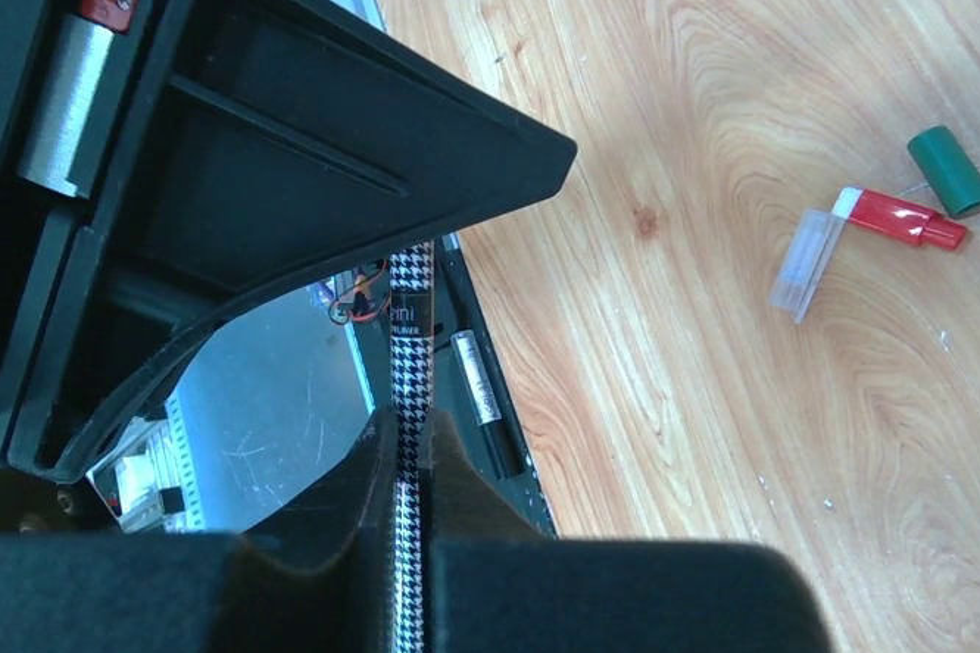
fingers to the green cap at (952, 175) how far
Give it in cm. Digits only. 20.3
